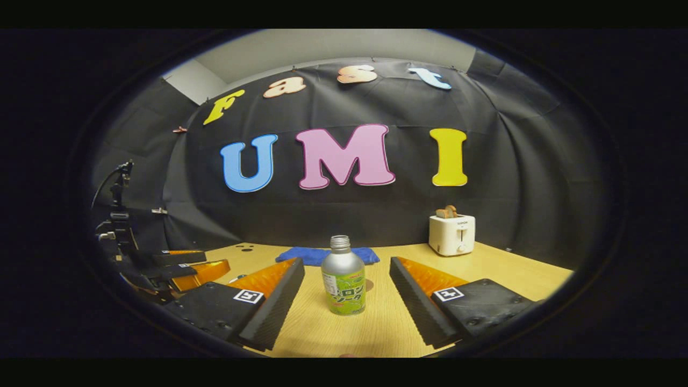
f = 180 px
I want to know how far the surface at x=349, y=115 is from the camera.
The range from the camera to the surface at x=349, y=115 is 65.1 centimeters.
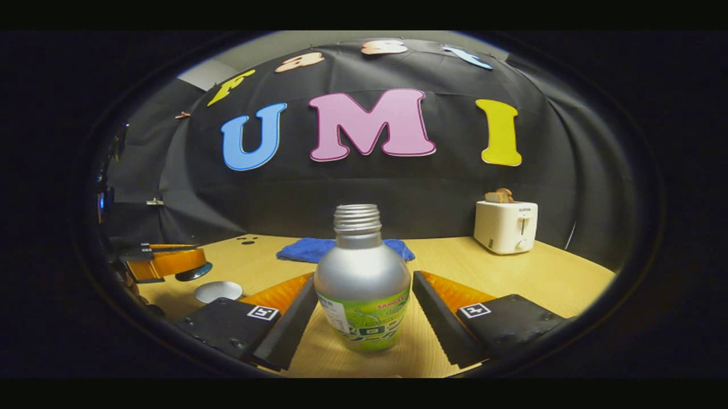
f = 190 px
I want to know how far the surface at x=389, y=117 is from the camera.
The range from the camera to the surface at x=389, y=117 is 47.9 centimeters.
